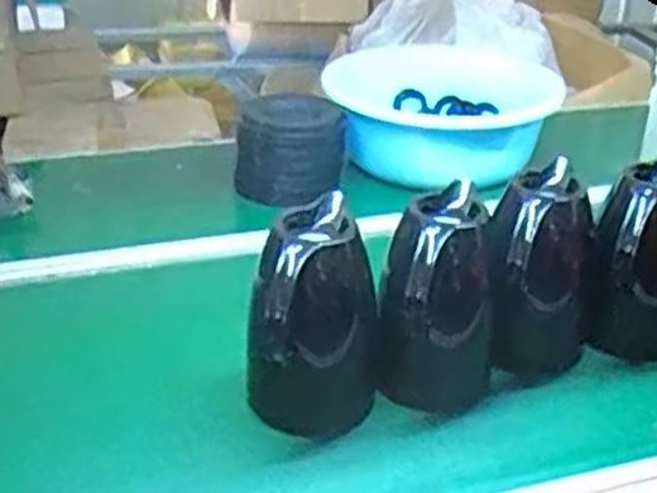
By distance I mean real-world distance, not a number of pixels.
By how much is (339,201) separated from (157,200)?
2.015 feet

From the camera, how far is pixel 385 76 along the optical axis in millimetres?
1583

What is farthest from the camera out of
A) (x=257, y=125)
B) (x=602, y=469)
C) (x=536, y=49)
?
(x=536, y=49)

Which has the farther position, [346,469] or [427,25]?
[427,25]

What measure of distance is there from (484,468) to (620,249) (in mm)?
262

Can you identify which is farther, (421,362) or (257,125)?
(257,125)

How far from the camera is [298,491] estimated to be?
814 mm

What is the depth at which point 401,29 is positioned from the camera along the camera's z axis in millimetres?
2197

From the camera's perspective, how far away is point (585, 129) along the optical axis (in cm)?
137.3

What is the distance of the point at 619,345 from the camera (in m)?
1.00

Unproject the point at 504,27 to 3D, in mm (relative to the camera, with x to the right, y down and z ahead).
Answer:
(408, -507, 2116)

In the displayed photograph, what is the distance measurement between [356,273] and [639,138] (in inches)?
27.29

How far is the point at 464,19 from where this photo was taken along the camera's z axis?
6.968ft

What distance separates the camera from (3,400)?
0.90 m

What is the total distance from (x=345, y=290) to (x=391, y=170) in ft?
1.86

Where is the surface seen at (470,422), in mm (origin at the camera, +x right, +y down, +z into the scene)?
(145, 179, 931)

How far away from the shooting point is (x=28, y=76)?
6.507 feet

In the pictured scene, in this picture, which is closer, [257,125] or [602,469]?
[602,469]

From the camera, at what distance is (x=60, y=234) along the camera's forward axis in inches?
53.01

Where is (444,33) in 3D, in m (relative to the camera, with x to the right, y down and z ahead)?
(0.273, -0.502, 2.159)

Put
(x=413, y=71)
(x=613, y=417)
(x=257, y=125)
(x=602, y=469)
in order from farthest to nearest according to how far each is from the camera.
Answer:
(x=413, y=71) > (x=257, y=125) > (x=613, y=417) > (x=602, y=469)

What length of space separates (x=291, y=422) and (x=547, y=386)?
0.962ft

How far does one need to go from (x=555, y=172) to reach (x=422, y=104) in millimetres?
641
